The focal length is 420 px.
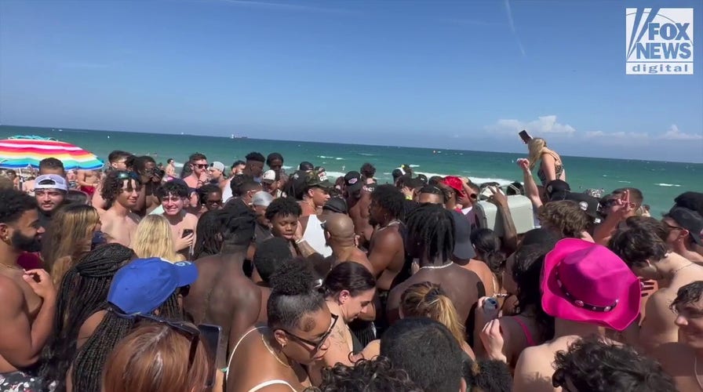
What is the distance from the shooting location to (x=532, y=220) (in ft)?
17.3

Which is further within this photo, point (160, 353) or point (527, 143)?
point (527, 143)

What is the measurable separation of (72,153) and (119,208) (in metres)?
5.64

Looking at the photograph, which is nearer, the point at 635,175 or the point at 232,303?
the point at 232,303

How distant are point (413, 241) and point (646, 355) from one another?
2.05m

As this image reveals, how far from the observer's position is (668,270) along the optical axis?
2.63 metres

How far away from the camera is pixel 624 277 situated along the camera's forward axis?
6.14 ft

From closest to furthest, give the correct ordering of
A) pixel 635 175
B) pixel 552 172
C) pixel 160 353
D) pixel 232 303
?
pixel 160 353, pixel 232 303, pixel 552 172, pixel 635 175

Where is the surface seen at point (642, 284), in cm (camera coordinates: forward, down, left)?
(289, 62, -201)

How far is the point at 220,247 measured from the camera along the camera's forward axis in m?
3.60

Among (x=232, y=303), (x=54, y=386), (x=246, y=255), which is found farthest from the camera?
(x=246, y=255)

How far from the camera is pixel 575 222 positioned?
12.1 ft

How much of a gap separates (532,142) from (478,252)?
5.97ft

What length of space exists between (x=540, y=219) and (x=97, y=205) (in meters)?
4.77

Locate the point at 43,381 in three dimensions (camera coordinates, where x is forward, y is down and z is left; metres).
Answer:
(2.33, 1.03, 1.72)

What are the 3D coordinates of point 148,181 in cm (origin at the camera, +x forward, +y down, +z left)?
(605, -21, 294)

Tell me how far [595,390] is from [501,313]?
1.72 metres

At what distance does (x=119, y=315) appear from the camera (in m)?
1.99

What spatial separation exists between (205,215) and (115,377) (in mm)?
2454

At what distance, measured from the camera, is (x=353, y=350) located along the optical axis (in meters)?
2.56

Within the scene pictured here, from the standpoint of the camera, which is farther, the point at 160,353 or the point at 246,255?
the point at 246,255

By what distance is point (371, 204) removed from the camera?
4.67 m

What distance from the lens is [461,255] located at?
11.4 ft
